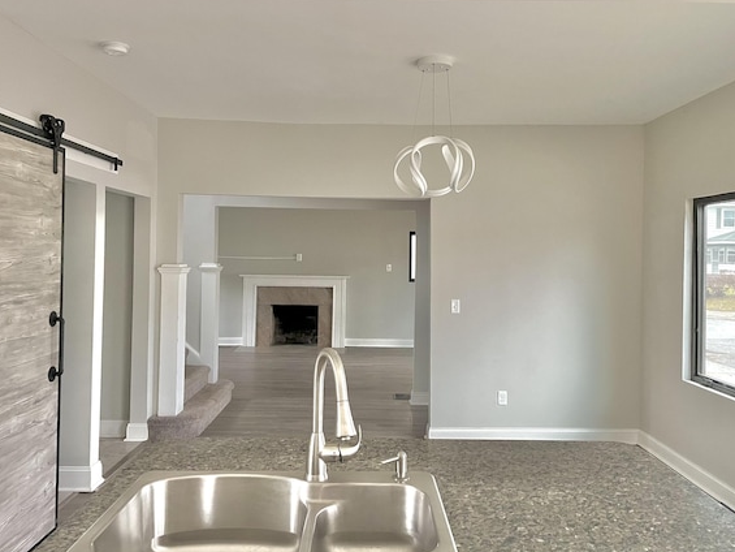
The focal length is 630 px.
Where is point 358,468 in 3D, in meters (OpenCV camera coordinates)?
(-0.02, 0.51, 1.69)

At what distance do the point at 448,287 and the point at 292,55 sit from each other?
2.29 m

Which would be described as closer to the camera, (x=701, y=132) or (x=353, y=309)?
(x=701, y=132)

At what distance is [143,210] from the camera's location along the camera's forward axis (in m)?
4.82

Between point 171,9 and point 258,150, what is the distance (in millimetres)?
2220

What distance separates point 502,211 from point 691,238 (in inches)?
53.5

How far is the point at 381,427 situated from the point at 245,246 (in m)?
5.65

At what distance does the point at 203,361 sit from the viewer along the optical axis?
6.77m

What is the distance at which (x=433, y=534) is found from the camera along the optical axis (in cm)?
142

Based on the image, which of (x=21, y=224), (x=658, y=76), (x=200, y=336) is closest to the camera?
(x=21, y=224)

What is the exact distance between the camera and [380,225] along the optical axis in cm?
1030

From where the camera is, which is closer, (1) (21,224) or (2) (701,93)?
(1) (21,224)

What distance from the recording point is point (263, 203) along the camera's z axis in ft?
19.5

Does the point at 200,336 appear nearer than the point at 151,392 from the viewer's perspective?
No

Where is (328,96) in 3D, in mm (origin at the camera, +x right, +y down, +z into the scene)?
(-255, -1171, 4090)

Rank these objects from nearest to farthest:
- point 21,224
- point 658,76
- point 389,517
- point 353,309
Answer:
point 389,517, point 21,224, point 658,76, point 353,309

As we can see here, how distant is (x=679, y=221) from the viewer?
167 inches

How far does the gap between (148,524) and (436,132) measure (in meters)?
3.91

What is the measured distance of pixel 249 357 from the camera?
30.3 feet

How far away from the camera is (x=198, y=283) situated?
760 cm

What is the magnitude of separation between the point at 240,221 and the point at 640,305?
6.99 metres

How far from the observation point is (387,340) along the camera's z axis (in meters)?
10.3

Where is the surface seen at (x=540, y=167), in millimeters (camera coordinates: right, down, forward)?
(1357, -852, 4860)
